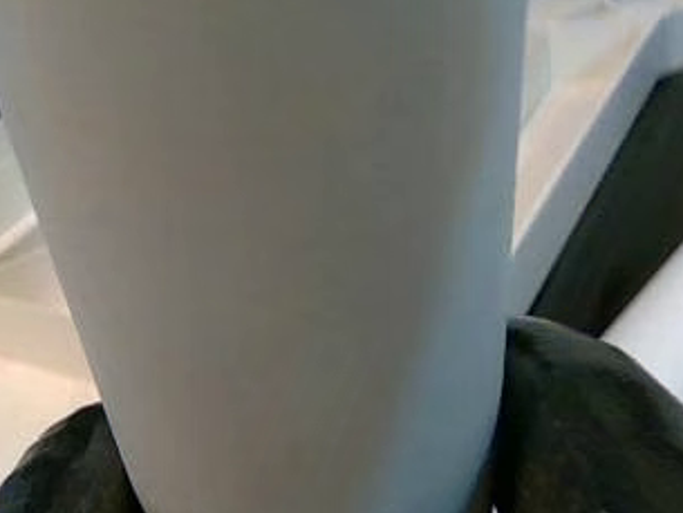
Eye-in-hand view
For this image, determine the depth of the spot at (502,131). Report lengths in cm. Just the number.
6.4
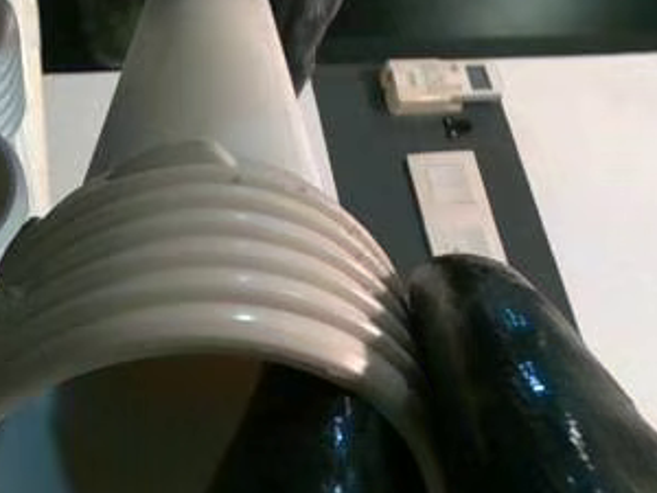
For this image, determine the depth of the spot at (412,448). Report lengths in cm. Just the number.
7.3
